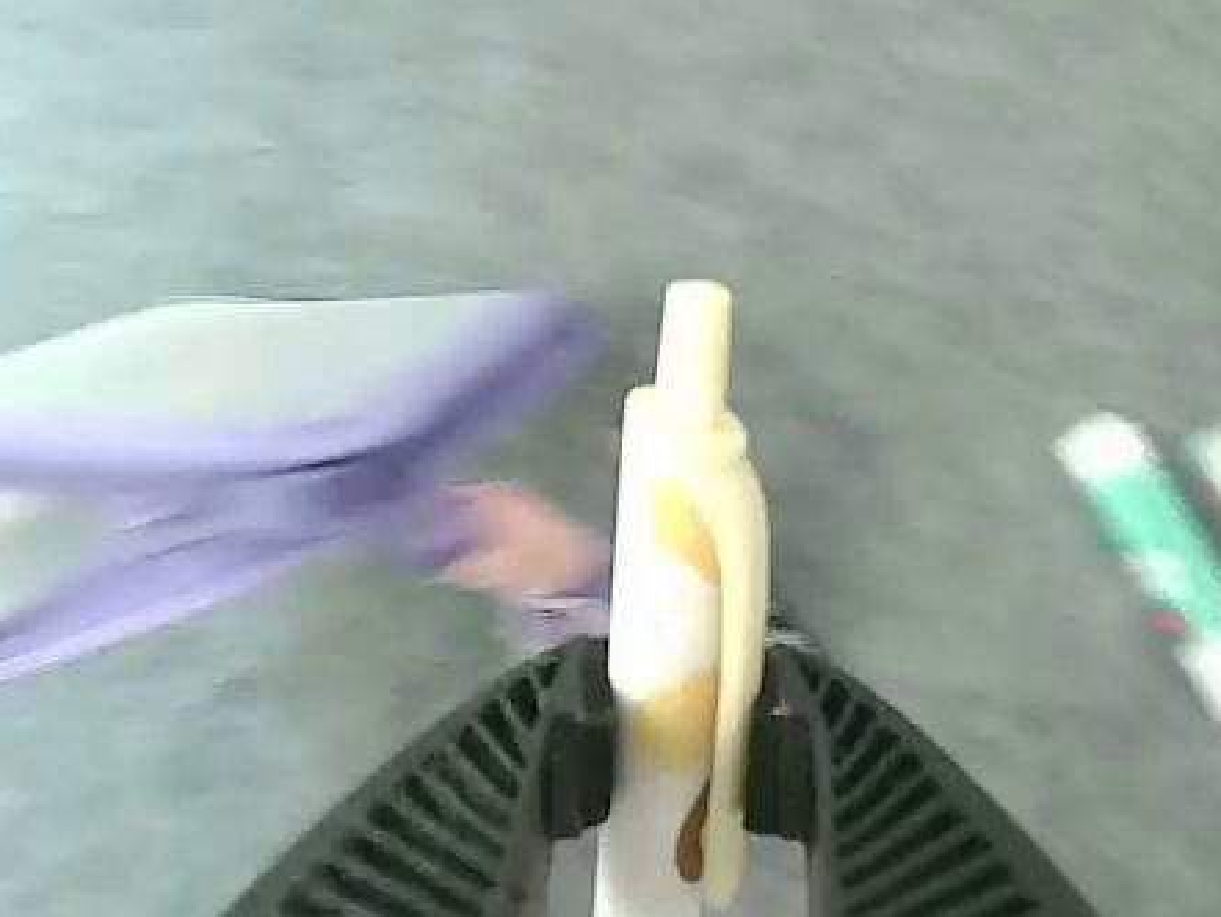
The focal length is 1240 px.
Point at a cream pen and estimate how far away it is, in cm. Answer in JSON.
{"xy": [691, 517], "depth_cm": 11.6}
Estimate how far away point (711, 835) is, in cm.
13.0
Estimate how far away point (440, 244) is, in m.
0.375
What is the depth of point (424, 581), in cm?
34.9
